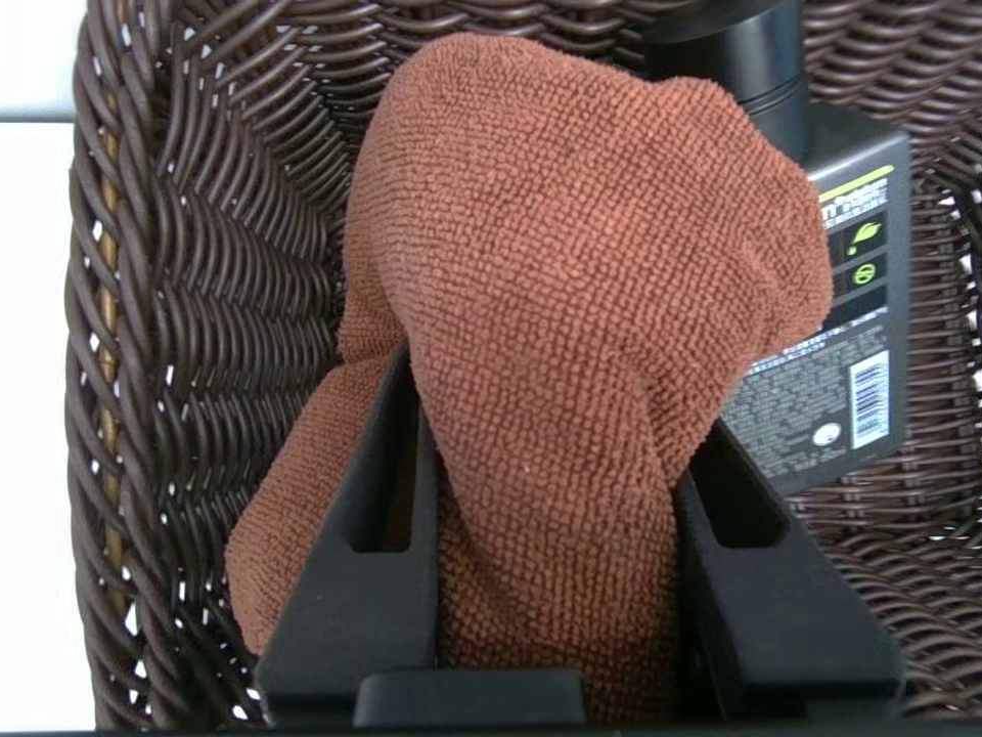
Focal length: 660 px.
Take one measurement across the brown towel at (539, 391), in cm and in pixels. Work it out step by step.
Actual size ≈ 7.4 cm
Opposite edges: (450, 657), (644, 81)
Size in the image = √((644 - 450)² + (657 - 81)²) = 608 px
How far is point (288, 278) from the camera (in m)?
0.196
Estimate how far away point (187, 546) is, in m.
0.140
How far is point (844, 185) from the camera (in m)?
0.142
